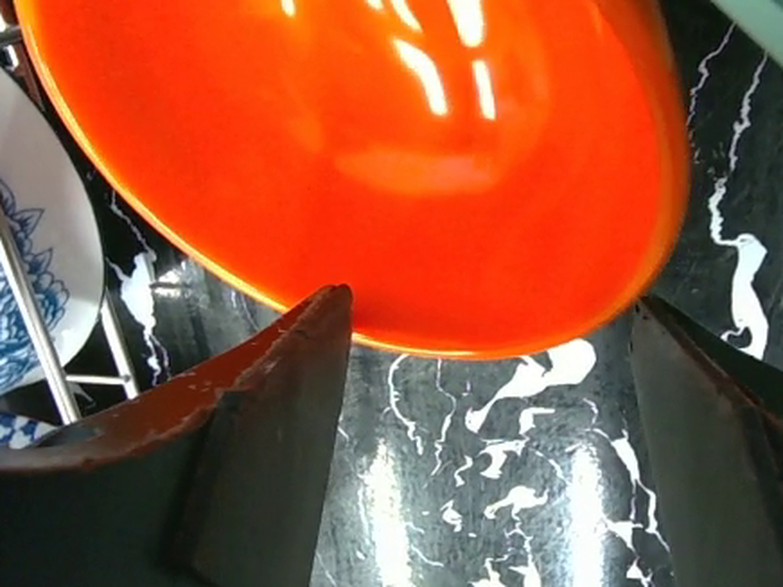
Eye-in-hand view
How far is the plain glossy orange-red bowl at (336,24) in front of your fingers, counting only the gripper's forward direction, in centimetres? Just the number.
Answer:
4.9
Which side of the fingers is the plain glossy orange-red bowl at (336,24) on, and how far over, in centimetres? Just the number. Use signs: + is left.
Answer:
+3.2
